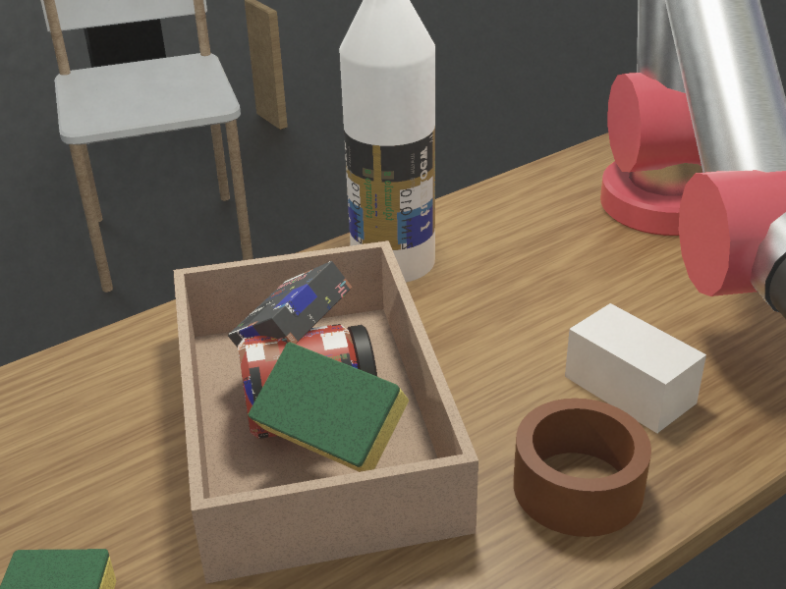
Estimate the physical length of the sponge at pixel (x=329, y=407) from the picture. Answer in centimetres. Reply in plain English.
Looks like 10.4 cm.
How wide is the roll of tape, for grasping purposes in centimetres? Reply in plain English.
That'd be about 9.6 cm.
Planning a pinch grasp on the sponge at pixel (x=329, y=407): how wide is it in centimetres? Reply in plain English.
Somewhere near 6.7 cm.
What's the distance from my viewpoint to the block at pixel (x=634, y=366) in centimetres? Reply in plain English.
Around 82.4 cm.
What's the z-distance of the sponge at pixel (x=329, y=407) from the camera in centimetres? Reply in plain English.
Estimated at 73.6 cm.
